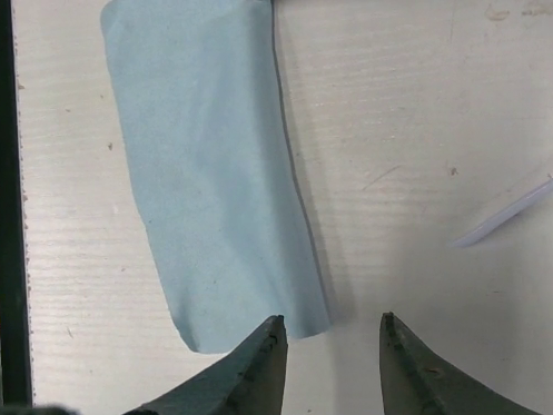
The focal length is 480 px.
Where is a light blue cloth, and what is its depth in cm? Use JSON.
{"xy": [188, 47], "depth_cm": 18.1}
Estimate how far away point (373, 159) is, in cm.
17.3
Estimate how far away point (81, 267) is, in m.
0.192
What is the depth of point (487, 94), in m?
0.166
